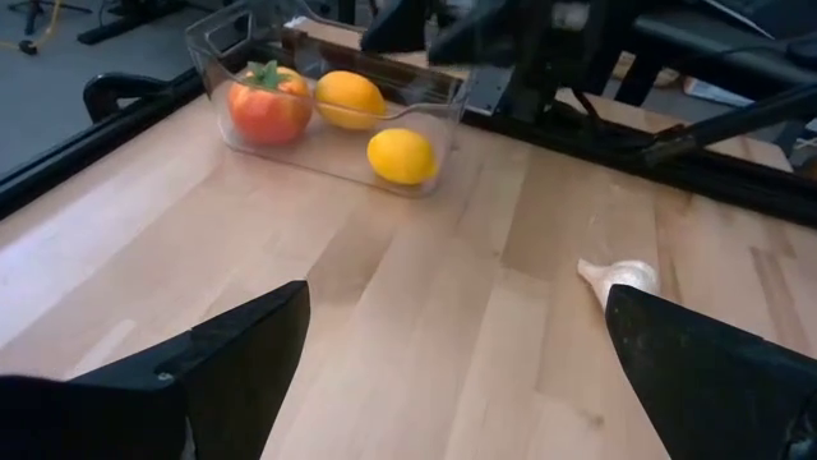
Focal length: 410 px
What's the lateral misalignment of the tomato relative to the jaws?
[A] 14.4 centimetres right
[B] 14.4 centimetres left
B
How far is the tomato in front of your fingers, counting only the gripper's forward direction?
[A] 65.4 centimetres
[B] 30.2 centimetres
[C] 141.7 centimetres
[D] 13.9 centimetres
B
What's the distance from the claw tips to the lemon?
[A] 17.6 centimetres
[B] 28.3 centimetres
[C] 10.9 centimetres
B
